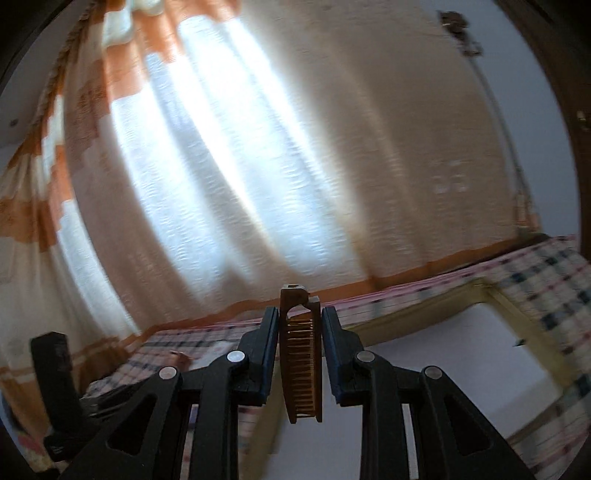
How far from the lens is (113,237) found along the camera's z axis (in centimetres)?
55.9

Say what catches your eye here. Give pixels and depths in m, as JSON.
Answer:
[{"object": "gold-rimmed white tray", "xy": [476, 291], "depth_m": 0.226}, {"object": "light brown wooden comb", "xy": [301, 360], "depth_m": 0.106}]

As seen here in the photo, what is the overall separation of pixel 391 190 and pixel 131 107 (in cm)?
62.8

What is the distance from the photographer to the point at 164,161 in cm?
41.4

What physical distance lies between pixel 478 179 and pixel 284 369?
1.248 ft

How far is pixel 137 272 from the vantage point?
1.934 feet

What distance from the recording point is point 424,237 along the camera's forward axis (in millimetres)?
337

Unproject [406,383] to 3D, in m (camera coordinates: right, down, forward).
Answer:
(0.038, 0.045, 0.063)

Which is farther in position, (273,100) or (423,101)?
(273,100)

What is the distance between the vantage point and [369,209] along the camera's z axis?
1.142ft

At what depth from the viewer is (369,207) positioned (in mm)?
346

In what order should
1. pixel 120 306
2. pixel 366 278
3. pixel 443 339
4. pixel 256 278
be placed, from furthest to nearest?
1. pixel 120 306
2. pixel 256 278
3. pixel 366 278
4. pixel 443 339

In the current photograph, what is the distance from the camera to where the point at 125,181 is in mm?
448

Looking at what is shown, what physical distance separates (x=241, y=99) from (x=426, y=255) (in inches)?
16.49

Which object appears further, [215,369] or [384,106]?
[384,106]

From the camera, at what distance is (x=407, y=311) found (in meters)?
0.267

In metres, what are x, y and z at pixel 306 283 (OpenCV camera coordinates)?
(0.016, 0.057, 0.442)

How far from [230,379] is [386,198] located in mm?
333
